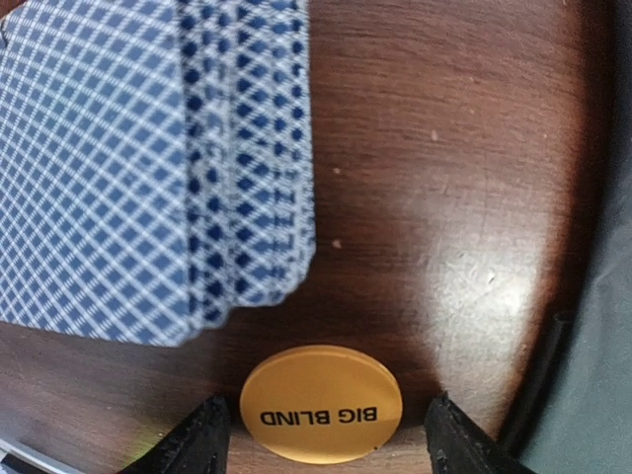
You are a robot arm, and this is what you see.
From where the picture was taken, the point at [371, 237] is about 7.7 centimeters away.
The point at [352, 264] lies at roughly 7.9 centimeters from the camera.
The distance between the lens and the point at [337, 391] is 8.5 centimeters.
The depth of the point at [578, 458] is 9.1 centimeters.
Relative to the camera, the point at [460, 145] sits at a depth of 7.0 centimeters.
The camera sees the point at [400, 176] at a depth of 7.3 centimeters.
